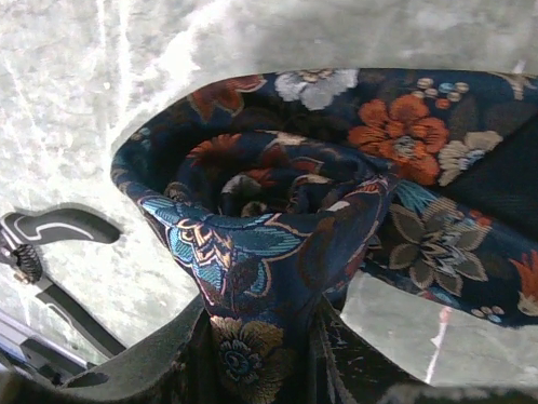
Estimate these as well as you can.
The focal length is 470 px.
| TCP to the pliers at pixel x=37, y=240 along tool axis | 97 millimeters |
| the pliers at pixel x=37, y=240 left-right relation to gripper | left |
